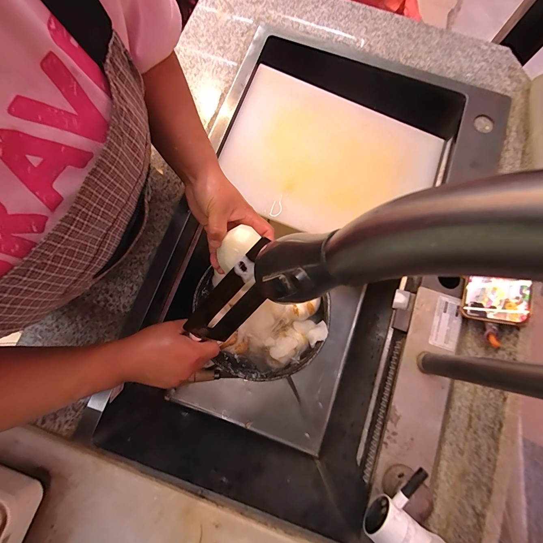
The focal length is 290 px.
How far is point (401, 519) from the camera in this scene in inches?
11.43

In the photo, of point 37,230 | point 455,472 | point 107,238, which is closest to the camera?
point 37,230

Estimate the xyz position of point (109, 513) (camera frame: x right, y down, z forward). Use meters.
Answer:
(-0.196, 0.293, 0.347)

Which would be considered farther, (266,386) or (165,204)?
(266,386)

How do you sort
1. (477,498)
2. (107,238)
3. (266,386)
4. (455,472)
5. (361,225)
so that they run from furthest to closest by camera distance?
(266,386), (455,472), (477,498), (107,238), (361,225)

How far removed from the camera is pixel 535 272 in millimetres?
70

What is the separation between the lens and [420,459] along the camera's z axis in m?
0.366

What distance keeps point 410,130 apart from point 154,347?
56.6cm

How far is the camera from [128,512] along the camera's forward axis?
1.145 feet

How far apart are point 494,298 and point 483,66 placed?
0.429 meters

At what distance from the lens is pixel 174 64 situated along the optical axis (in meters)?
0.343

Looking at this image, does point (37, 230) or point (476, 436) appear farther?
point (476, 436)

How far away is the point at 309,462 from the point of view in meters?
0.558

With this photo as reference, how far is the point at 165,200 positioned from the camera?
45.0 cm

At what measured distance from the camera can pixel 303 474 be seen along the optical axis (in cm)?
50.8

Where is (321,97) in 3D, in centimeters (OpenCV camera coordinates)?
(9.1, -32.0, 52.6)

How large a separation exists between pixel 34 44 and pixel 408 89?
1.812 feet

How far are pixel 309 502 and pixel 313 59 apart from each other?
74.5 cm

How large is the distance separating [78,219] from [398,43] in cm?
61.9

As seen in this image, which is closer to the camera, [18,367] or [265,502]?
[18,367]

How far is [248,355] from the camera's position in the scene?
0.495 m

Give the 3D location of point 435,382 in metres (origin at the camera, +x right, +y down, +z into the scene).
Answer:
(0.224, 0.152, 0.391)

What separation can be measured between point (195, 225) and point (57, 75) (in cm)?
30.5
